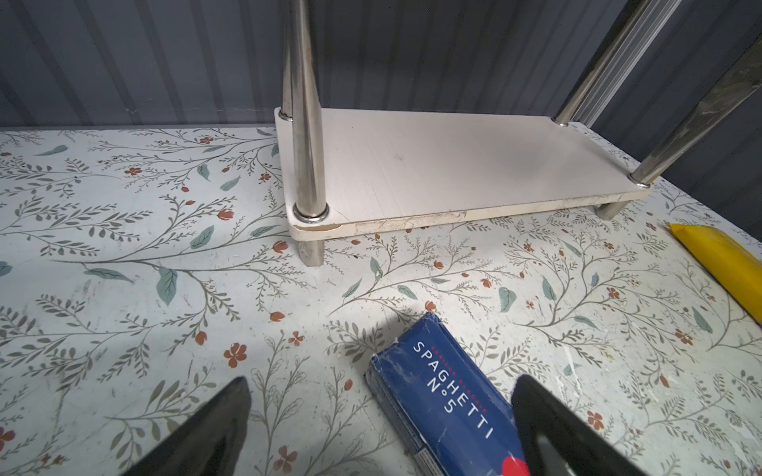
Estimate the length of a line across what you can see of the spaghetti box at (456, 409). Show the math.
True size ≈ 7.1 cm
Edges: (408, 449), (490, 383)
Apparent size = √((490 - 408)² + (449 - 383)²) = 105 px
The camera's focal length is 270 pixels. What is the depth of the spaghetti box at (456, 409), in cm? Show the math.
Distance from the camera = focal length × true size / apparent size = 270 × 7.1 / 105 = 18.3 cm
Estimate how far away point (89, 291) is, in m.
0.218
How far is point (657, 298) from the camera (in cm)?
33.2
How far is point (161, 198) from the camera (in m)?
0.293
